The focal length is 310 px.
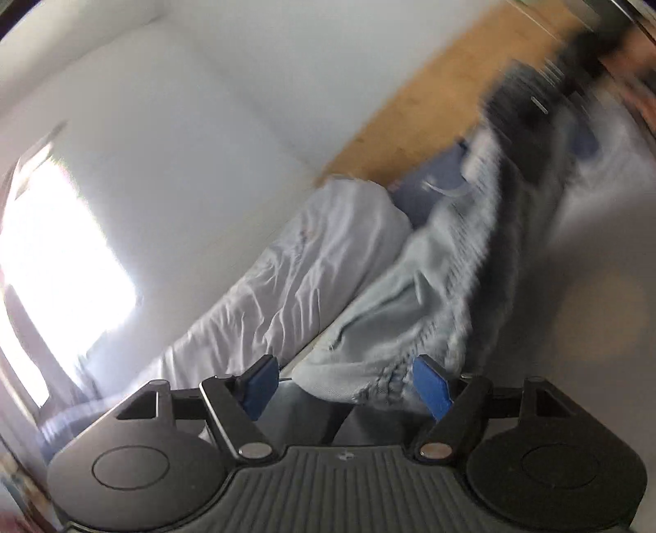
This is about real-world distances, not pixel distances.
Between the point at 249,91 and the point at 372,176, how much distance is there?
947mm

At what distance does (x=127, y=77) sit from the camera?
1.193 m

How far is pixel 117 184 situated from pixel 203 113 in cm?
62.8

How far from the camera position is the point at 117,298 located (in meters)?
1.197

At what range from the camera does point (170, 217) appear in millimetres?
1286

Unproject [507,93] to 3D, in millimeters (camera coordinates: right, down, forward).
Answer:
(155, -186, 219)

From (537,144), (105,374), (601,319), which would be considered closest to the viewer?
(601,319)

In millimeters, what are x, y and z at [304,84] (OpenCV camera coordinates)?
(-194, -967, 1220)

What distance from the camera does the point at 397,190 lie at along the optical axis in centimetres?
101.1

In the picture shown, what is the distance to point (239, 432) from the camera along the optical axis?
0.066m

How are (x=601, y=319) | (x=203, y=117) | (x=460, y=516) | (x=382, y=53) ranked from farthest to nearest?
(x=203, y=117) → (x=382, y=53) → (x=601, y=319) → (x=460, y=516)

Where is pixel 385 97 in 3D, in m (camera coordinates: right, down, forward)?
(0.159, -0.748, 1.035)

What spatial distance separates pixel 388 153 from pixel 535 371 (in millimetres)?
1160

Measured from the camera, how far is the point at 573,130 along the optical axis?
20.5 centimetres

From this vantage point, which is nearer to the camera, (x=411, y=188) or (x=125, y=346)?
(x=411, y=188)

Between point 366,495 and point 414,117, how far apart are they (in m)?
1.179

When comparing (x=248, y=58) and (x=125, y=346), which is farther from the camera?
(x=248, y=58)

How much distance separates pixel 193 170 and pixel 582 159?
62.78 inches

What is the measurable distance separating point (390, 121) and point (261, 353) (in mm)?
962

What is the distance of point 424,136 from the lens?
1020mm

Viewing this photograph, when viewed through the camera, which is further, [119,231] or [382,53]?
[119,231]

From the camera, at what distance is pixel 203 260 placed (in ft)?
4.379

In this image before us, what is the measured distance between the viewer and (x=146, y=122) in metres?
1.255
